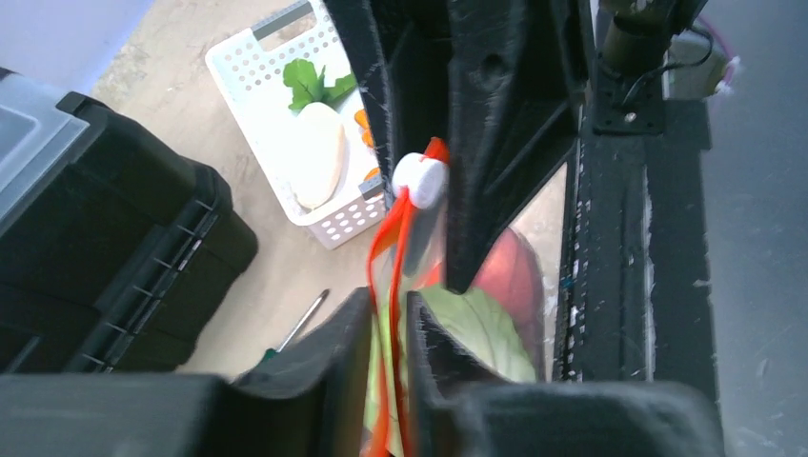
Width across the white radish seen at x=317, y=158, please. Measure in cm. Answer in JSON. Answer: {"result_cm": 5.4}
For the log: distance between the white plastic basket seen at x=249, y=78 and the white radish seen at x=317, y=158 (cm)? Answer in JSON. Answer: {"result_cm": 19.1}
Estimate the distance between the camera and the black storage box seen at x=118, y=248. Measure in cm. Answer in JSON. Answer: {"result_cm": 29.8}
